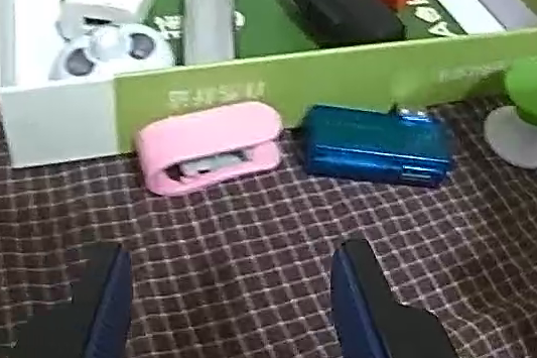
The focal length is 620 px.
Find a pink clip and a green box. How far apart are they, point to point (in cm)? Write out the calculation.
Pink clip: at (191, 151), depth: about 19.9 cm
Green box: at (410, 79), depth: about 23.1 cm
Gap in the image plane: about 8.5 cm
Depth gap = 23.1 - 19.9 = 3.2 cm
Distance = sqrt(gap in the image plane^2 + depth gap^2) = sqrt(8.5^2 + 3.2^2) = 9.1 cm
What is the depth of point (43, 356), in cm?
8.1
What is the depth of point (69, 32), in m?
0.258
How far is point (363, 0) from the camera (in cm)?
25.1
